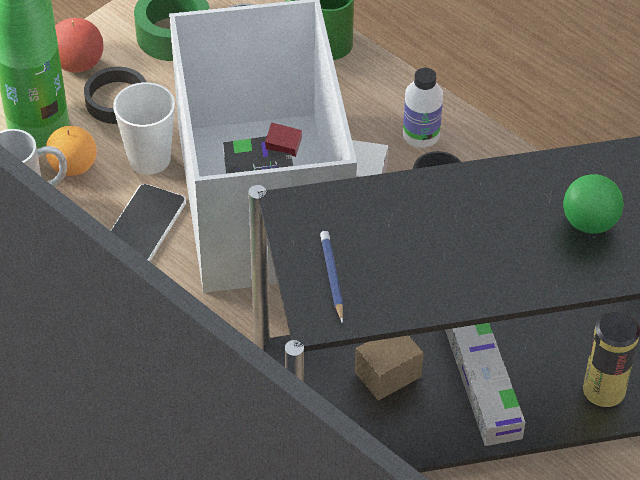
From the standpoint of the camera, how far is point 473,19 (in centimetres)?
365.6

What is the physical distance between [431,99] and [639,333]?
0.50 metres

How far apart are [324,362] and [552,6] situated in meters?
1.63

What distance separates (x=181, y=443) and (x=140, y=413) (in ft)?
0.23

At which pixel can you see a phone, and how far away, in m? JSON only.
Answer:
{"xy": [148, 218], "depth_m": 2.416}

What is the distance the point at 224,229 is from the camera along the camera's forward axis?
2254 mm

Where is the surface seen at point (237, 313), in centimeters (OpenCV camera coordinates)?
(-10.7, 9.5, 232.4)

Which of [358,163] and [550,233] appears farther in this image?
[358,163]

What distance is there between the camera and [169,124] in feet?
7.92

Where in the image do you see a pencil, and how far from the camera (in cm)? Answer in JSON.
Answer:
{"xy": [332, 273], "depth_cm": 197.7}

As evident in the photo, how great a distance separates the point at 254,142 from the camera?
2311 mm

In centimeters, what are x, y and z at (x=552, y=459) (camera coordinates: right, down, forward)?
(28.4, 26.8, 218.3)

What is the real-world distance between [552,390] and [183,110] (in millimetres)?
585

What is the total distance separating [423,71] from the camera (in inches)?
96.31

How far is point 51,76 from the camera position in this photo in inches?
95.48

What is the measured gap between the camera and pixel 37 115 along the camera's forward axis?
2461 mm

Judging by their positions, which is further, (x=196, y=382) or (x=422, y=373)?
(x=422, y=373)

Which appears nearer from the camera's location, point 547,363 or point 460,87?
point 547,363

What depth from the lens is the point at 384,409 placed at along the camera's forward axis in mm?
2216
